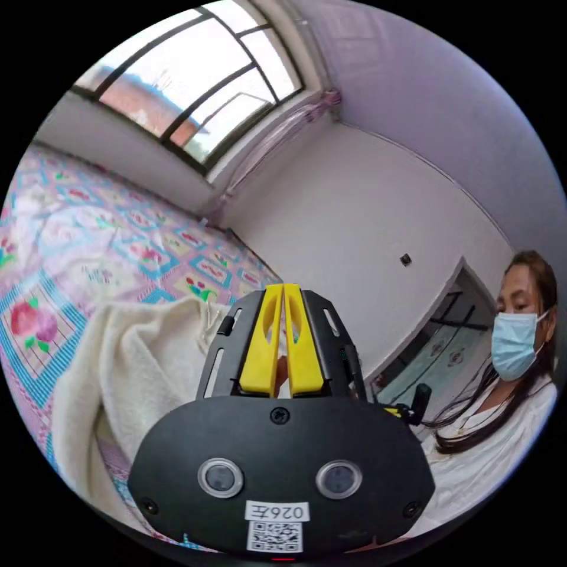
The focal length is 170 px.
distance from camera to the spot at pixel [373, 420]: 4.2cm.
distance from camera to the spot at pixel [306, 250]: 156.9cm.
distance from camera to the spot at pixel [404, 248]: 124.0cm.
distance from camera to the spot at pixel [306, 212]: 155.3cm.
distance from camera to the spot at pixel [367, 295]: 136.9cm.
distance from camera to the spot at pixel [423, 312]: 118.0cm.
